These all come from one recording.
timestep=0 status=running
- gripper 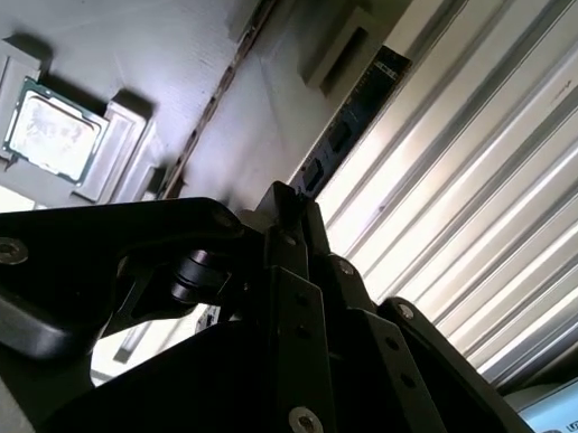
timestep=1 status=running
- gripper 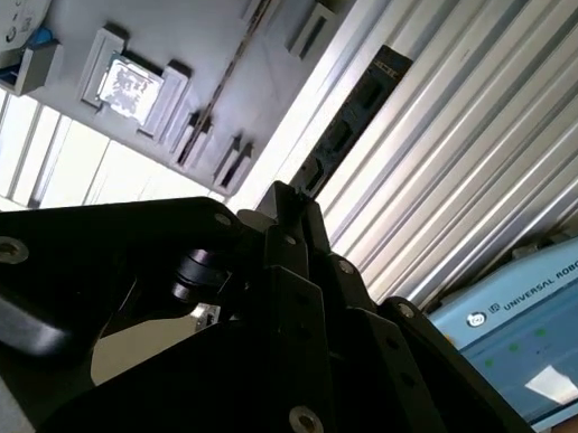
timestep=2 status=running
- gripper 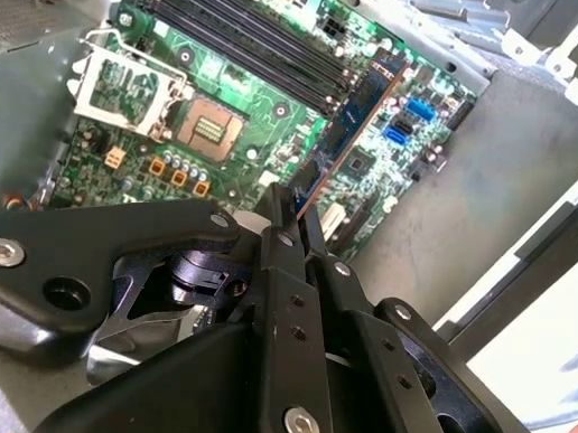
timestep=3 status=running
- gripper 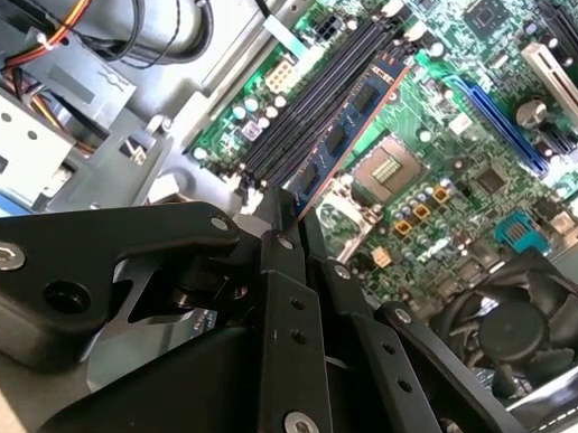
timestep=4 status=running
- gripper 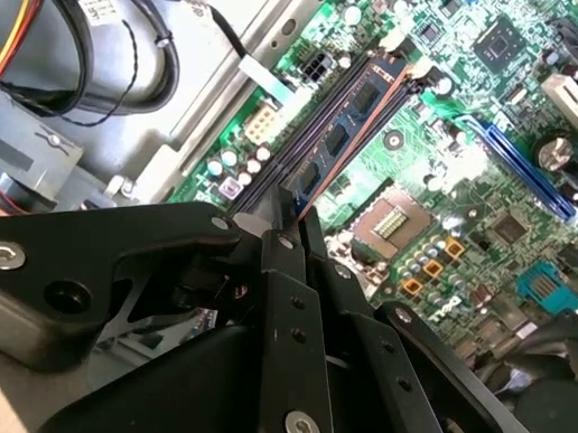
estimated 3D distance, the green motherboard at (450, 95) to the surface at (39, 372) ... 25 cm.
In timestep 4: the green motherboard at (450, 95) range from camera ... 25 cm.
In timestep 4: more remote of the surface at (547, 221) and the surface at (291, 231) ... The surface at (547, 221).
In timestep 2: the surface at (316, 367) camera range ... 8 cm.
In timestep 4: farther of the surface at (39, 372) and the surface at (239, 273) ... The surface at (239, 273).
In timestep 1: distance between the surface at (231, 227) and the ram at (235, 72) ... 23 cm.
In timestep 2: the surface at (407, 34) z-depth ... 31 cm.
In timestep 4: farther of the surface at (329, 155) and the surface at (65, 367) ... The surface at (329, 155).
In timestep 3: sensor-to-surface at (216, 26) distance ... 29 cm.
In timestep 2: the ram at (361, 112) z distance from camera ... 14 cm.
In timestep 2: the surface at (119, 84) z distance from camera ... 31 cm.
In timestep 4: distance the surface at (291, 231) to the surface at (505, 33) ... 19 cm.
